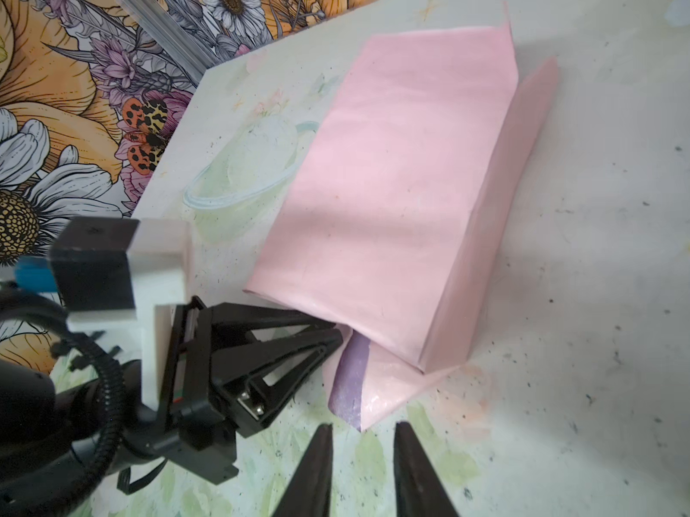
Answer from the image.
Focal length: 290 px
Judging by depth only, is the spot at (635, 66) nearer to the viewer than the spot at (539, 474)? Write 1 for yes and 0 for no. 0
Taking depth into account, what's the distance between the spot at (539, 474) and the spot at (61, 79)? 829 mm
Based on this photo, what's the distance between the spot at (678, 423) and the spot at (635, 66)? 218 mm
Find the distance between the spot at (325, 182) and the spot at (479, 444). 183 mm
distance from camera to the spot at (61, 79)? 557 mm
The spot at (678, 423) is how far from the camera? 126 mm
